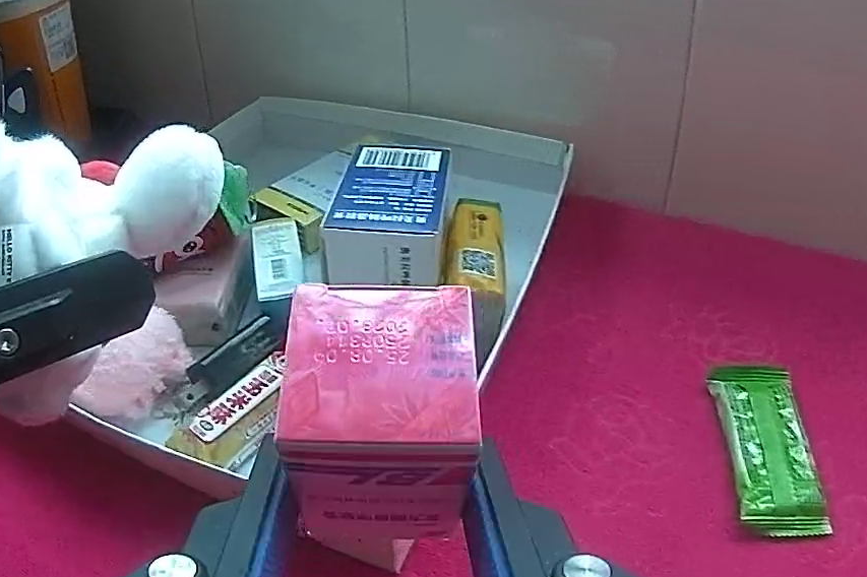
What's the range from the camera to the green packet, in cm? ~23.5 centimetres
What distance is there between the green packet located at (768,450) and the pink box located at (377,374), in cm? ~22.7 centimetres
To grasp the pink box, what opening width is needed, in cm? ~3.3 centimetres
